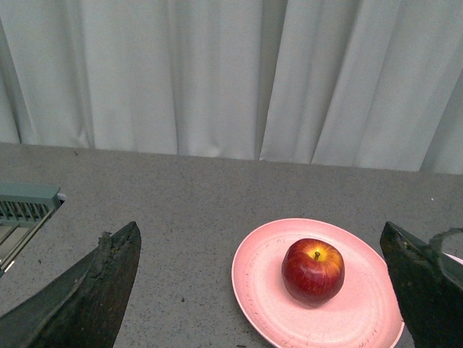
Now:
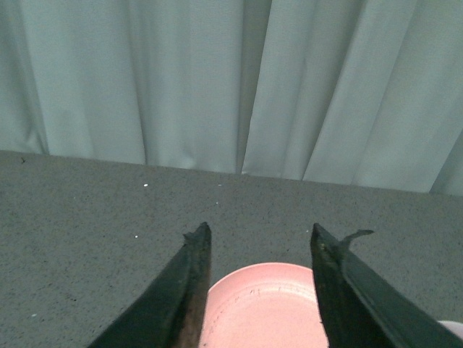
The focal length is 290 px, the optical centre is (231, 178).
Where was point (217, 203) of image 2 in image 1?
[242, 182]
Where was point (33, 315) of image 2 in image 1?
hidden
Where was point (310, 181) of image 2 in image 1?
[318, 164]
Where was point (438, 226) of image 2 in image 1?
[425, 196]
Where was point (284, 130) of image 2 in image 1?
[295, 120]
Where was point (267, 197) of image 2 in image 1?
[282, 177]
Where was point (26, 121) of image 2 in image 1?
[78, 120]
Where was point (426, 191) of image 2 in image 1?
[416, 170]
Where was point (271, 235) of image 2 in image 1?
[289, 203]
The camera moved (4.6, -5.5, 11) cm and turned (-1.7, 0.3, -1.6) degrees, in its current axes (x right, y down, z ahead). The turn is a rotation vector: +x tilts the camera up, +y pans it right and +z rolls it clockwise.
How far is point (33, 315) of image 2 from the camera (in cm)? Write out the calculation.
In image 1: hidden, so can't triangulate
Depth ≈ 33.5 cm
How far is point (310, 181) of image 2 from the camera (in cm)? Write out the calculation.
In image 1: (318, 164)
Lens distortion: small
Without the rotation = (318, 164) rotated by (1.7, -0.3, 1.6) degrees = (317, 158)
Disparity in y = 158 − 181 = -23 px
Pixels from centre = 158 − 178 = -20 px
Depth = (focal length × move down − pixels from centre × move ahead) / disparity = (290 × (-5.5) − (-20) × 11) / (-23) = (-1595 − (-220)) / (-23) = -1375 / (-23) = 59.8 cm
